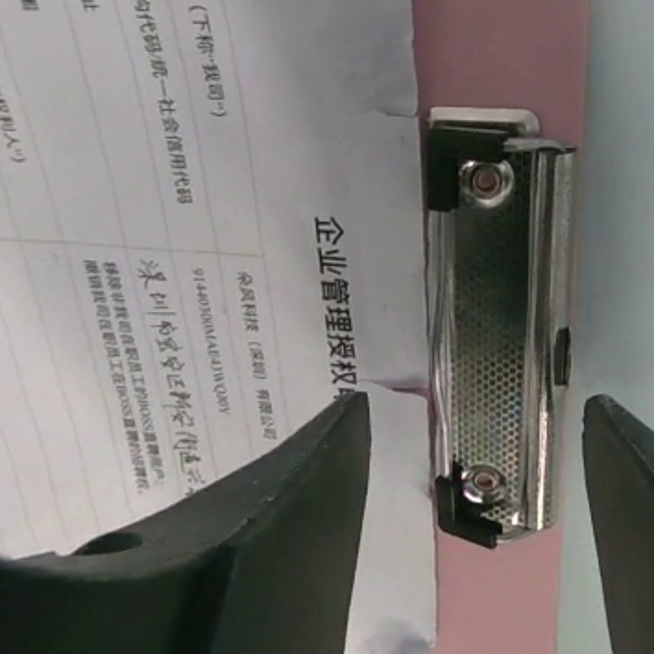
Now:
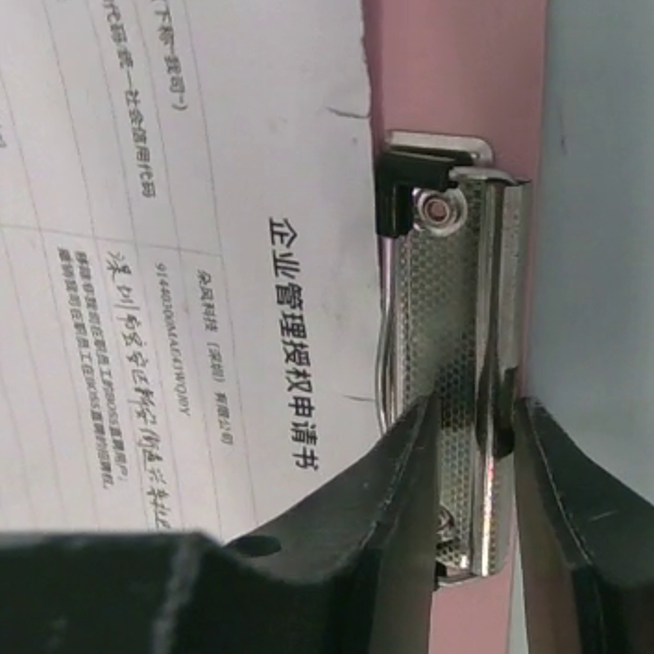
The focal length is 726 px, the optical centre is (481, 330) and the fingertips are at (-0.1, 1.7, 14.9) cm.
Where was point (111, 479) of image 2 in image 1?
[146, 483]
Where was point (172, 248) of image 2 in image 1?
[210, 252]
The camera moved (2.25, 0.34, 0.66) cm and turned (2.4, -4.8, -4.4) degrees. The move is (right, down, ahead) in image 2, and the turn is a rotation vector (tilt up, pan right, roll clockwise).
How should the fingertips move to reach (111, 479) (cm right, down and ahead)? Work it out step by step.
Match in image 1: (146, 483)
Lens distortion: small
Corrected for the turn = (146, 483) rotated by (-2.4, 4.8, 4.4) degrees = (203, 486)
Disparity in x = 203 - 111 = 92 px
Pixels from centre = 203 - 481 = -278 px
Depth = (focal length * move right - pixels from centre * move ahead) / disparity = (726 * 2.25 - (-278) * 0.66) / 92 = (1633.5 - (-183.48)) / 92 = 1816.98 / 92 = 19.7 cm
Right of the camera ~ -10.2 cm
Down from the camera ~ 4.1 cm
Offset = (right, down, depth) - fingertips = (-10.2, 4.1, 19.7) - (-0.1, 1.7, 14.9) = (-10.1, 2.4, 4.8) cm
Between the fingers? no
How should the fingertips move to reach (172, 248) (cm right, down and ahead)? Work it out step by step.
Match in image 1: (210, 252)
Lens distortion: small
Corrected for the turn = (210, 252) rotated by (-2.4, 4.8, 4.4) degrees = (284, 267)
Disparity in x = 284 - 172 = 112 px
Pixels from centre = 284 - 481 = -197 px
Depth = (focal length * move right - pixels from centre * move ahead) / disparity = (726 * 2.25 - (-197) * 0.66) / 112 = (1633.5 - (-130.02)) / 112 = 1763.52 / 112 = 15.7 cm
Right of the camera = (x - centre x) * depth / focal length = (172 - 481) * 15.7 / 726 = -6.7 cm
Down from the camera = (y - centre y) * depth / focal length = (248 - 330) * 15.7 / 726 = -1.8 cm
Offset = (right, down, depth) - fingertips = (-6.7, -1.8, 15.7) - (-0.1, 1.7, 14.9) = (-6.6, -3.5, 0.8) cm
Between the fingers? no
